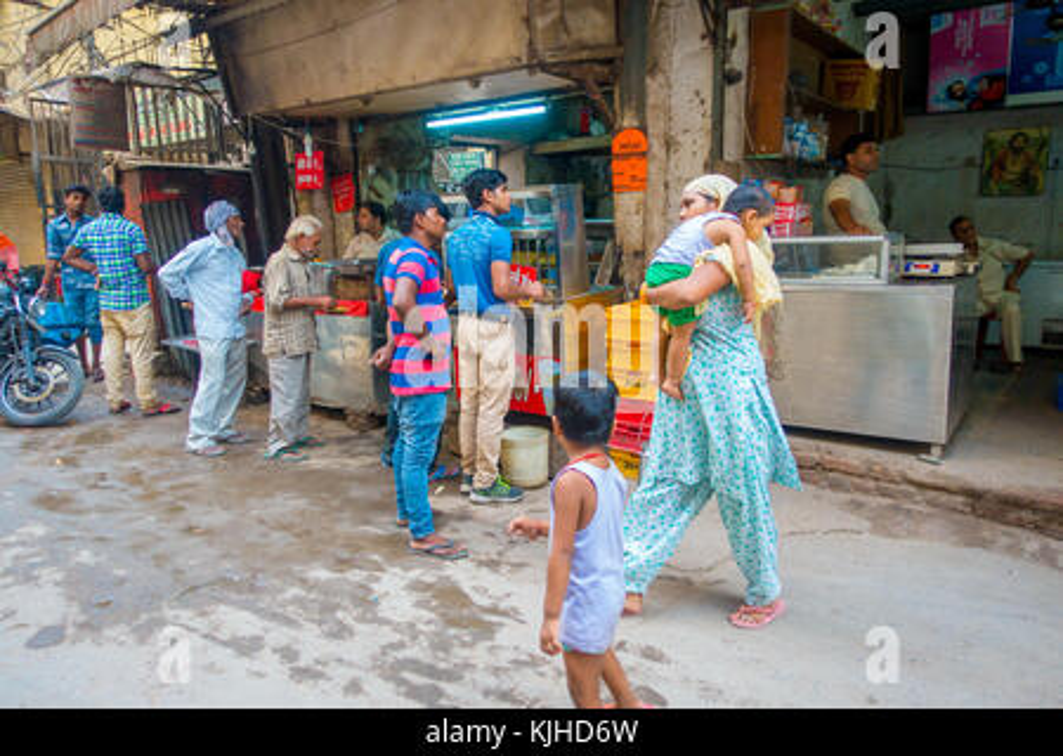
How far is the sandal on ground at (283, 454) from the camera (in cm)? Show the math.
Edge pixels: (264, 455), (305, 452)
Real span ~ 31.7 cm
Apparent span = sqrt((305 - 264)**2 + (455 - 452)**2) = 41 px
Focal length ~ 750 px
Depth = focal length * real span / apparent span = 750 * 31.7 / 41 = 579.9 cm
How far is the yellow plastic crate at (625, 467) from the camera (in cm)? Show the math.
Edge pixels: (629, 451), (629, 480)
Real span ~ 18.7 cm
Apparent span = 480 - 451 = 29 px
Depth = focal length * real span / apparent span = 750 * 18.7 / 29 = 483.6 cm
